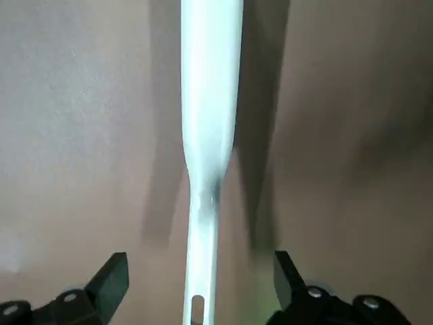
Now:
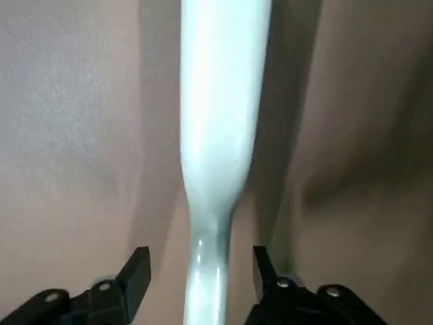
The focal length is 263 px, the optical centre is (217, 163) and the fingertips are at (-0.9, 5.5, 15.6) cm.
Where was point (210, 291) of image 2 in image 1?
[204, 240]
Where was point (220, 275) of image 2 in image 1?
[212, 227]
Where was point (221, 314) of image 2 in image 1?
[214, 261]
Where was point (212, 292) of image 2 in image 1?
[206, 241]
